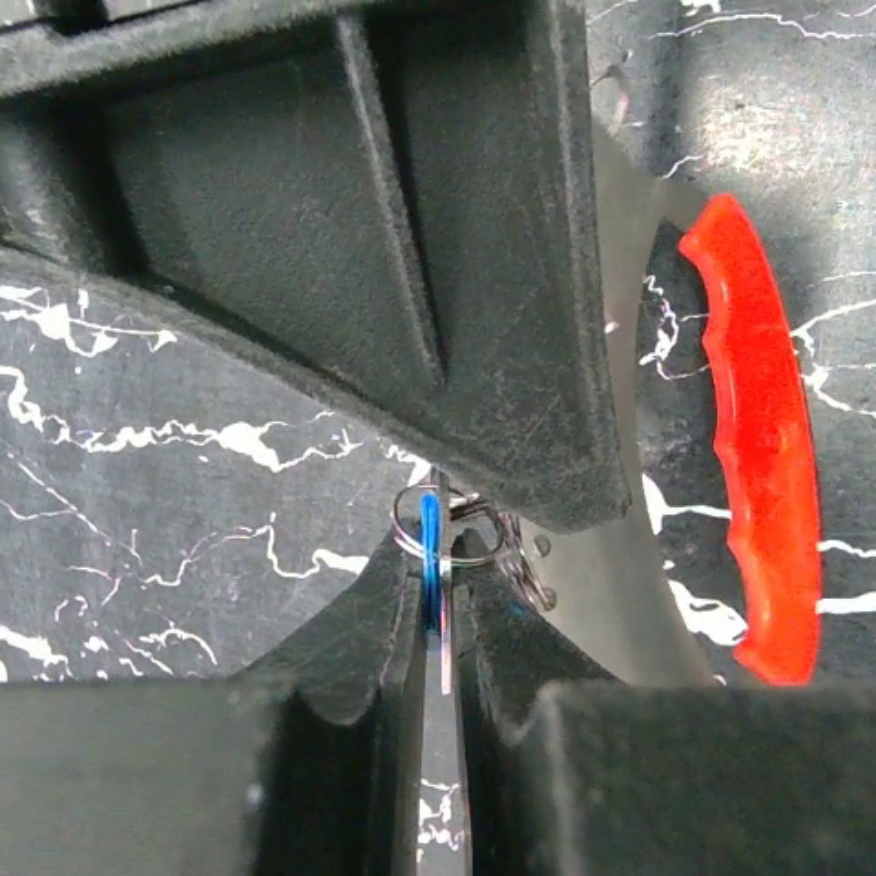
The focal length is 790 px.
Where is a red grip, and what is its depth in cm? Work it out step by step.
Pixel: (763, 446)
Endpoints: (715, 446), (809, 433)
Size in the image = √((809 − 715)² + (446 − 433)²) = 95 px
Physical size ≈ 2.2 cm
Distance = focal length × physical size / size in the image = 790 × 2.2 / 95 = 18.3 cm
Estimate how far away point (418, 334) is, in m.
0.098
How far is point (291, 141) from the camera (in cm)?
8.4
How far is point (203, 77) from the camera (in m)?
0.079
